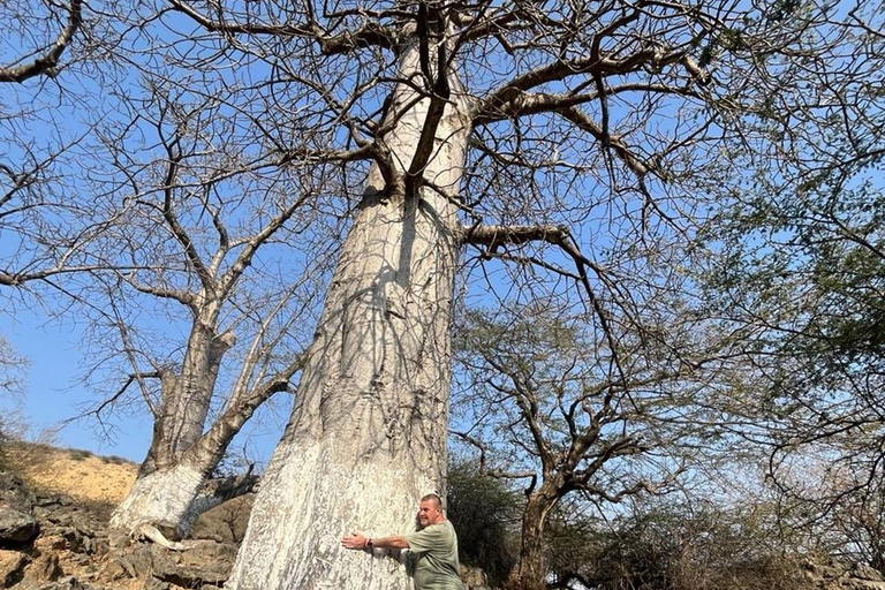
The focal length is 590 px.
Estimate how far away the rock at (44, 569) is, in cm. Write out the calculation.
Opposite edges: (25, 572), (62, 572)
Actual size ≈ 24.6 cm
Size in pixels = 62 − 25 = 37 px
Depth = focal length × actual size ÷ size in pixels = 590 × 24.6 ÷ 37 = 392.3 cm
